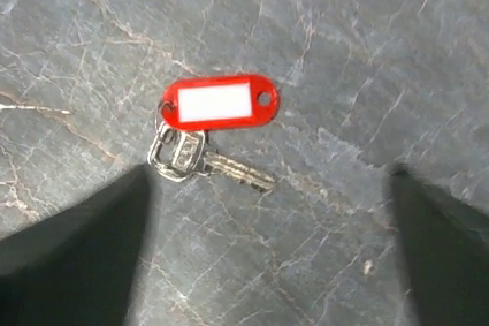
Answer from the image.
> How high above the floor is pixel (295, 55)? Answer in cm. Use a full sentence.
Relative to the floor, the height of pixel (295, 55) is 0.0cm.
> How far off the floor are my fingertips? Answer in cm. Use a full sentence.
To bring its tips level with the floor, the hand must descend 5.9cm.
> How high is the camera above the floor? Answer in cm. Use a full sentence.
The lens's height over the floor is 21.0cm.
